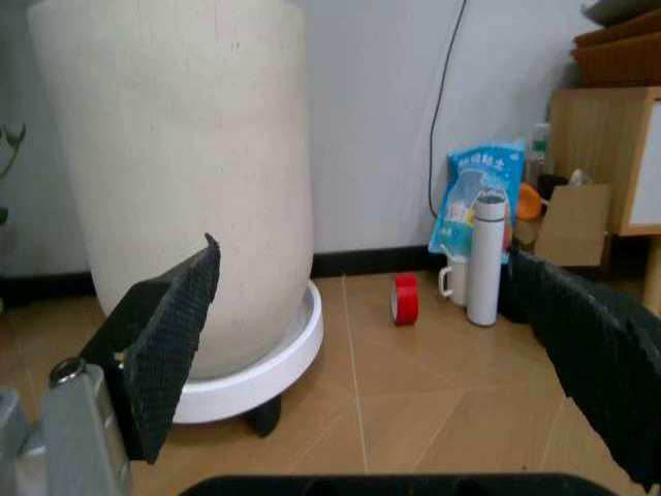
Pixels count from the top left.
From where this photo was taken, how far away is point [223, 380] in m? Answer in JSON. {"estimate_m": 0.529}
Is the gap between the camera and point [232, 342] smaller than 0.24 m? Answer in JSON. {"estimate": false}
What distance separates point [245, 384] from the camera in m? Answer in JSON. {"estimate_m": 0.532}
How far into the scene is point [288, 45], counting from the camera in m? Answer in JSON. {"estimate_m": 0.484}
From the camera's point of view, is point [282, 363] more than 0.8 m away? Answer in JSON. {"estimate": false}
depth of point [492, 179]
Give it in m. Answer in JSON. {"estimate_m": 0.866}
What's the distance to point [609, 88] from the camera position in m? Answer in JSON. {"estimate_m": 0.797}
